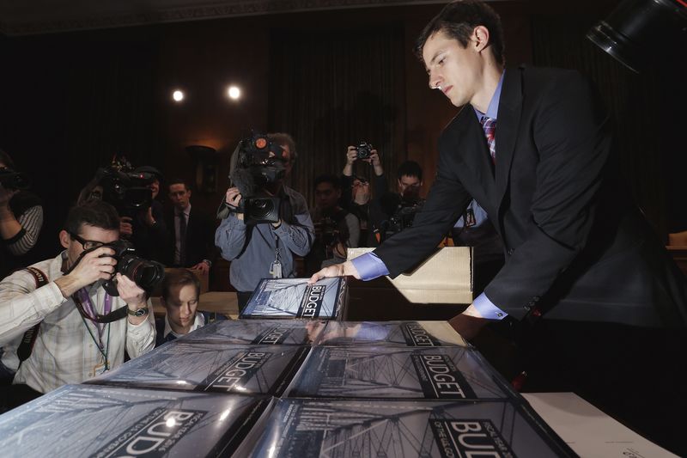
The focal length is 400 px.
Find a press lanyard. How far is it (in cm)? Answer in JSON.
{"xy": [98, 326], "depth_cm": 143.0}
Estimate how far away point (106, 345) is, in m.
1.432
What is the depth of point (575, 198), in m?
0.943
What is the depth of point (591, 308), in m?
1.013
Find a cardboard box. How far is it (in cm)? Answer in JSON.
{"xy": [435, 277], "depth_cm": 130.4}
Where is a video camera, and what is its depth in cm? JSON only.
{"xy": [257, 176], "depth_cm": 151.0}
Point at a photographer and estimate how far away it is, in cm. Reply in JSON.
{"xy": [266, 236], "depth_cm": 185.7}
